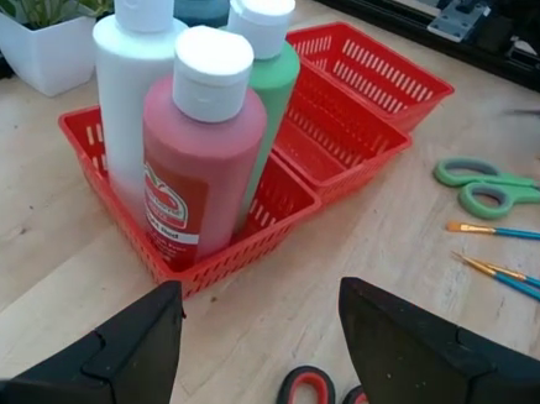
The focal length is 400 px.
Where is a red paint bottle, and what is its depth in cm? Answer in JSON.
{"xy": [205, 116], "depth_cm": 15.0}
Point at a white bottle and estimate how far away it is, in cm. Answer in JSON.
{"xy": [136, 33], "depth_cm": 18.2}
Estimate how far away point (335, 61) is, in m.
0.465
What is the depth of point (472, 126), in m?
0.455
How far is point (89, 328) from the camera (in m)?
0.238
